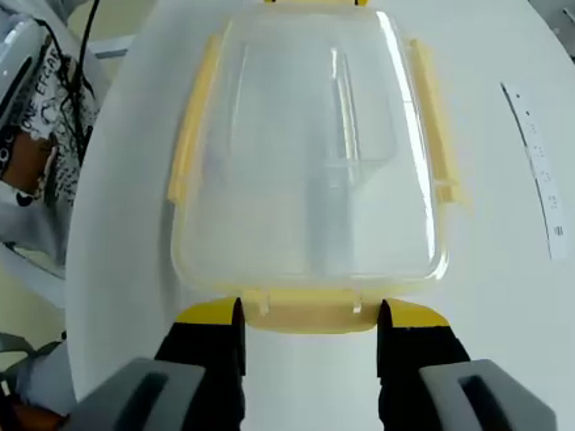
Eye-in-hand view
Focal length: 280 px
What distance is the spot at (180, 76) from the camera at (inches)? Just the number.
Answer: 10.3
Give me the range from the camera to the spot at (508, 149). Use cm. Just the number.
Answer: 27.9
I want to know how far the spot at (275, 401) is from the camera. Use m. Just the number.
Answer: 0.192
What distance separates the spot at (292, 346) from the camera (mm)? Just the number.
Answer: 206
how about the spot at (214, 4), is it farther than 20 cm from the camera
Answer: Yes
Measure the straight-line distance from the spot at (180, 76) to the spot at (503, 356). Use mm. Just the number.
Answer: 481
